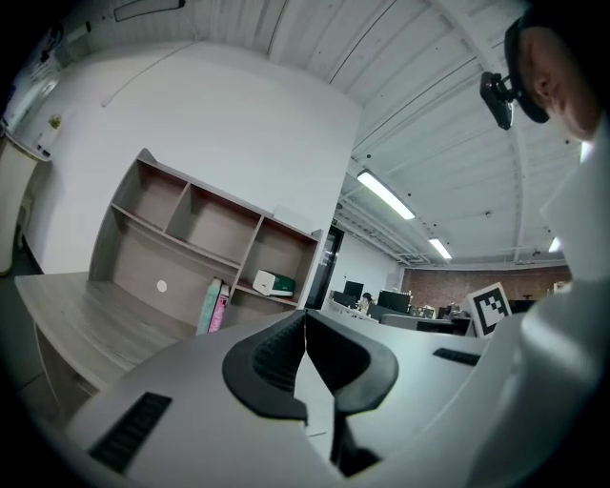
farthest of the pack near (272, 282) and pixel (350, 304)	Pixel (350, 304).
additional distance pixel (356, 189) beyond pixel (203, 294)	5.8 feet.
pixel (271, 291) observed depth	1.5 feet.
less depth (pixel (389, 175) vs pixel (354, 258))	Pixel (389, 175).
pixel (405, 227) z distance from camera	9.7 feet.
